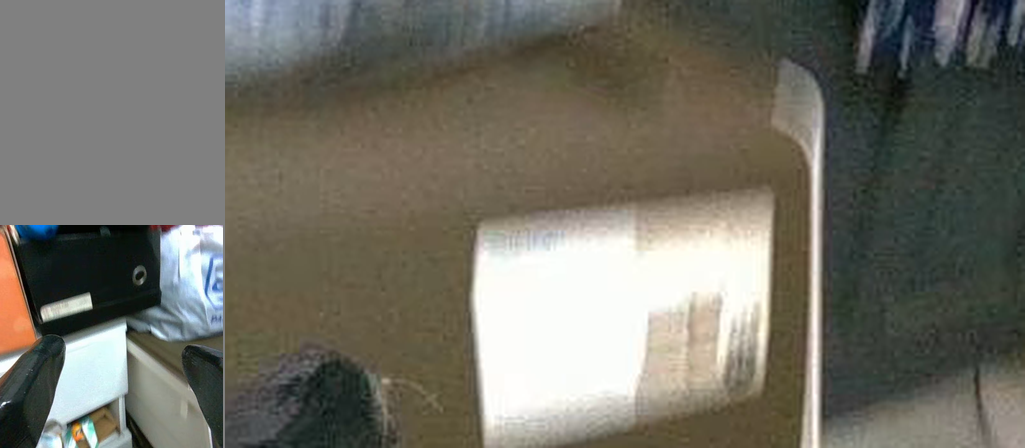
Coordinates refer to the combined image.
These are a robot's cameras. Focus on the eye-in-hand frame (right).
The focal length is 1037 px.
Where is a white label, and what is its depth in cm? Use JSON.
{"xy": [610, 315], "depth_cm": 30.5}
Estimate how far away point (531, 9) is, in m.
0.388
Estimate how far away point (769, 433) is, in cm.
35.4
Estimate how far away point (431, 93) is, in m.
0.362
